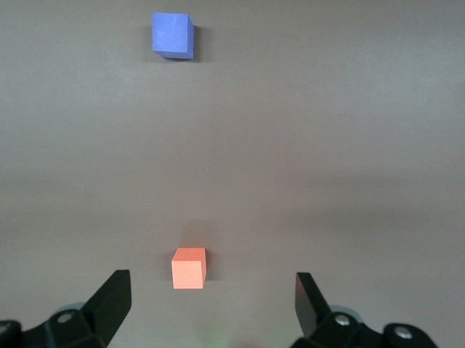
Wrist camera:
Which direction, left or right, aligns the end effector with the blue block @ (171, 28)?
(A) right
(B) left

B

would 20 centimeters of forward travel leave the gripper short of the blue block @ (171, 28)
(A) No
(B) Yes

B

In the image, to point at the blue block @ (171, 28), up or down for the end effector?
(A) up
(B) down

A

